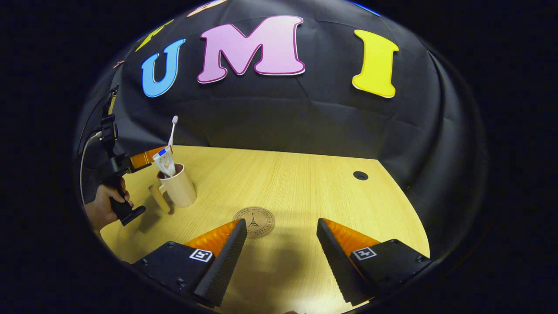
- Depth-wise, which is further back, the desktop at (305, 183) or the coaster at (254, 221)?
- the desktop
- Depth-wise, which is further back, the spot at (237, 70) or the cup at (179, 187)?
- the spot at (237, 70)
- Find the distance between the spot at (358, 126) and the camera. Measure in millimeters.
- 442 millimeters
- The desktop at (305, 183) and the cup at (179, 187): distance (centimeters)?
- 33.5 centimeters
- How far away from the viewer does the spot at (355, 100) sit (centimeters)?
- 37.8 centimeters
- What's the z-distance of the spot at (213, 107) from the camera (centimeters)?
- 45.6 centimeters
